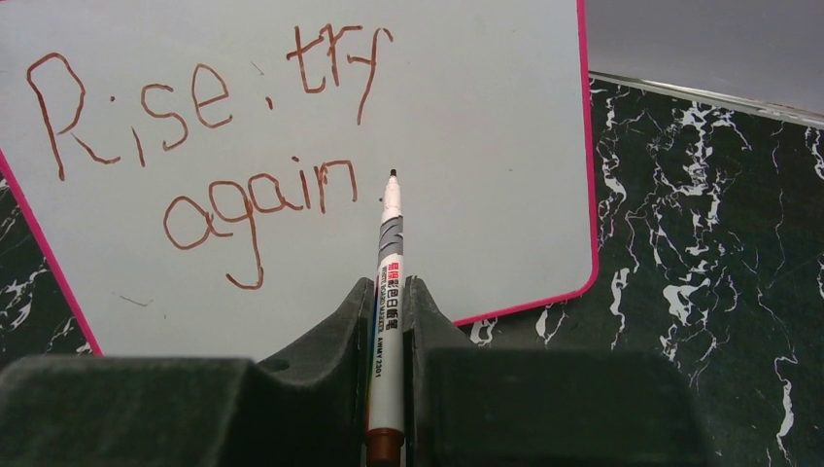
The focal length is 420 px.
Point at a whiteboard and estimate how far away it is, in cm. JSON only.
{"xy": [204, 138], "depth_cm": 30.0}
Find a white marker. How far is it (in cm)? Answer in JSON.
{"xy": [385, 394], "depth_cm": 10.2}
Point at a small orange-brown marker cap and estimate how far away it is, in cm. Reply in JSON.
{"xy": [385, 438], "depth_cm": 9.4}
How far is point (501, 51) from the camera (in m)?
0.289
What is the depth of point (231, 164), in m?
0.308
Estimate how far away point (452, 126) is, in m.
0.305
